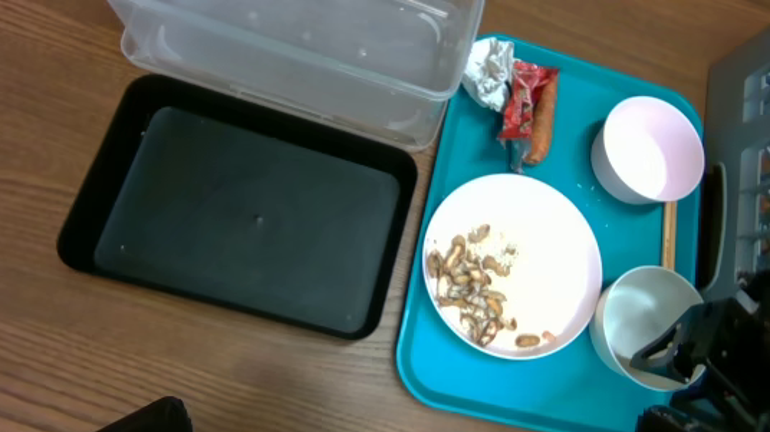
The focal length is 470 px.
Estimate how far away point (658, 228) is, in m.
0.52
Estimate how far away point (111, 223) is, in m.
0.42
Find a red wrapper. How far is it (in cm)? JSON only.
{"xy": [533, 76], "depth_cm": 51.2}
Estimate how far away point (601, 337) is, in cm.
45.0
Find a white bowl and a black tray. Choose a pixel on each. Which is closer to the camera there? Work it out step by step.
White bowl: at (648, 151), depth ~ 52.3 cm
Black tray: at (249, 223), depth ~ 44.0 cm
Compare the depths: 44.0 < 52.3
Answer: black tray
